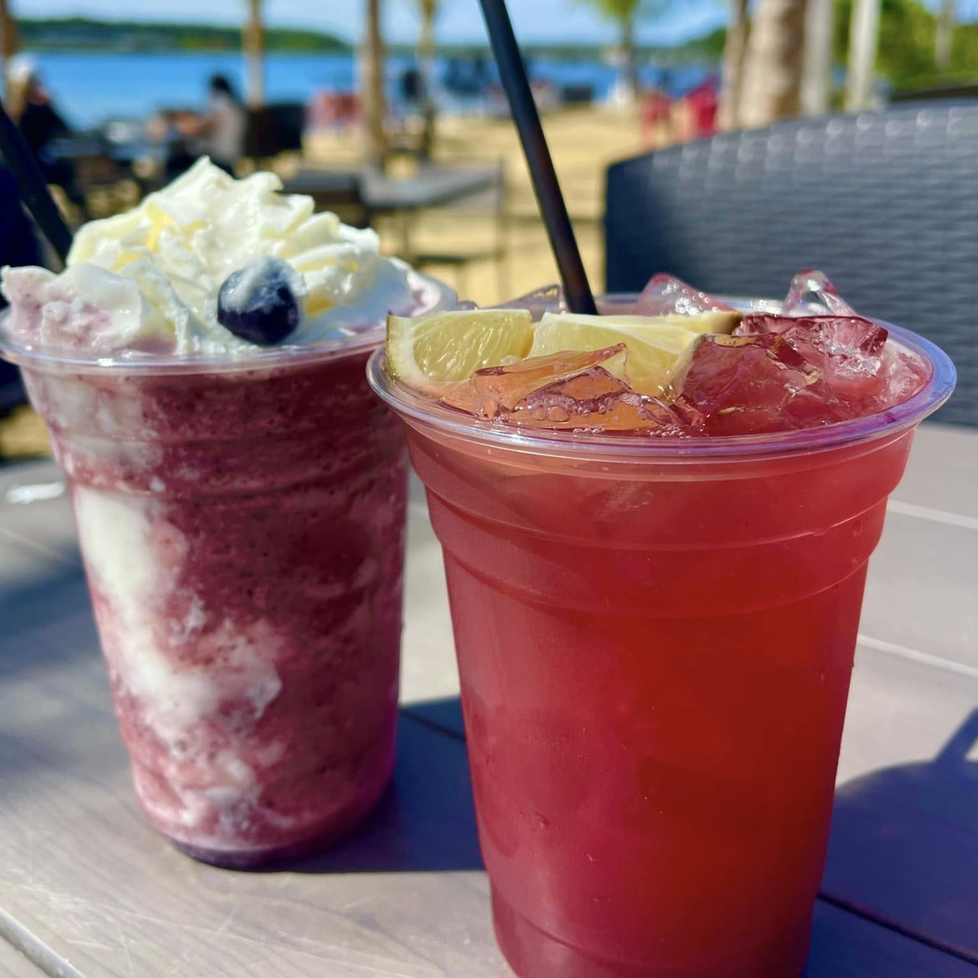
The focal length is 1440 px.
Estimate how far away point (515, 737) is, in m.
0.263
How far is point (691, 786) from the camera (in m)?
0.250
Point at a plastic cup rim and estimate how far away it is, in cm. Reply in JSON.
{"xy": [665, 445], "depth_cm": 22.4}
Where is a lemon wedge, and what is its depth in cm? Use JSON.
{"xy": [628, 330], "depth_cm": 25.7}
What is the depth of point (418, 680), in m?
0.377
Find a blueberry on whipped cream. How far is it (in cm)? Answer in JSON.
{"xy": [261, 301], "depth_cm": 27.9}
